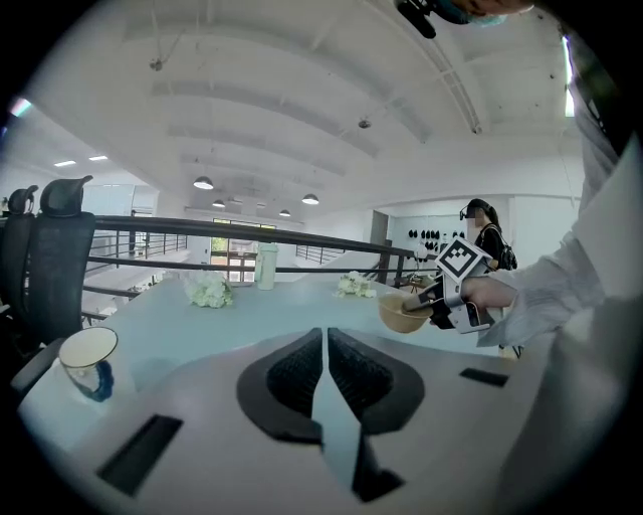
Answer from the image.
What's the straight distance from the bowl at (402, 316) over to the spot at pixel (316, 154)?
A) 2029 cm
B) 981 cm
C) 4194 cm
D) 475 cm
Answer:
D) 475 cm
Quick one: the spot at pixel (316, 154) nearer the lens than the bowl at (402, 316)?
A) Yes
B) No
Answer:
B) No
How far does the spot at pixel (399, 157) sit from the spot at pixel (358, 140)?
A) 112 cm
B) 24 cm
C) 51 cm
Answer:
A) 112 cm
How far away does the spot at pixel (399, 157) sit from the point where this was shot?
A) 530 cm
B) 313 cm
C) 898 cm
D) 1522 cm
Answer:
B) 313 cm
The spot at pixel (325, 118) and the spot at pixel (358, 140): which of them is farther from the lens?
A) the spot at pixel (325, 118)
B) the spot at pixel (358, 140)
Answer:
B) the spot at pixel (358, 140)
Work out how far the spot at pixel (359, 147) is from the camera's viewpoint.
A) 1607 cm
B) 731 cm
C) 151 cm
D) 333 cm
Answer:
D) 333 cm
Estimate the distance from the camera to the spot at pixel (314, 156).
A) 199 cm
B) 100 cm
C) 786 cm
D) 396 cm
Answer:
D) 396 cm
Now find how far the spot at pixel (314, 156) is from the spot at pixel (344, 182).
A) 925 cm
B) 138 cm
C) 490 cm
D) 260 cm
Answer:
B) 138 cm
